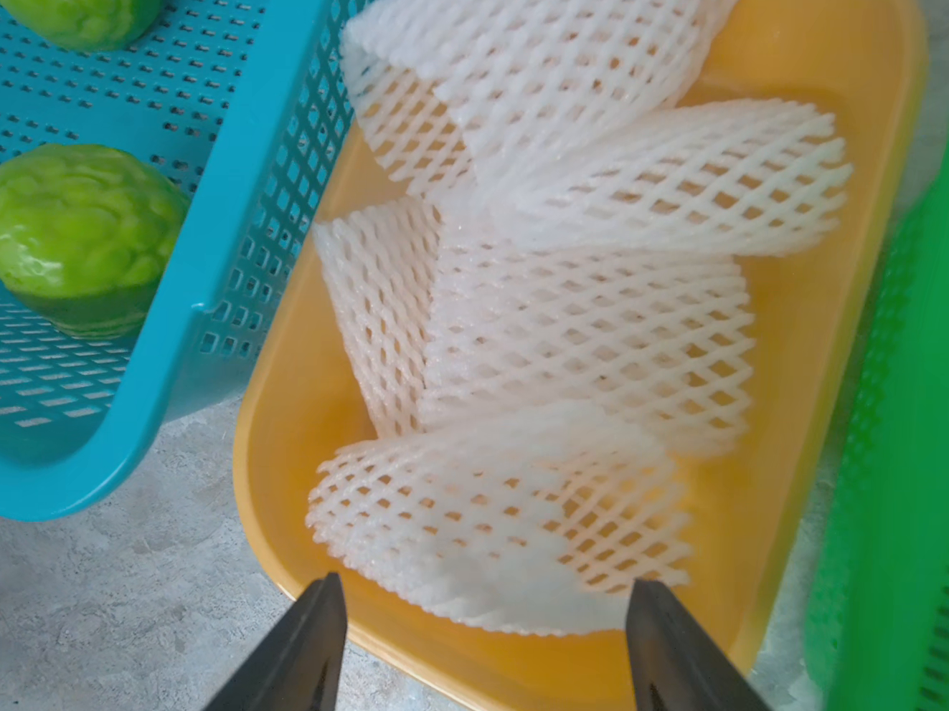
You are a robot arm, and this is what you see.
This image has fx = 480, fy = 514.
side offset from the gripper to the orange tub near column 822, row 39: 4.5 inches to the right
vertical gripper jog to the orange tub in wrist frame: 3.8 inches up
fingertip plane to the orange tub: 4.9 inches
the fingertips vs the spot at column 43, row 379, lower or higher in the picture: lower
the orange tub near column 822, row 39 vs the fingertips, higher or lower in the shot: higher
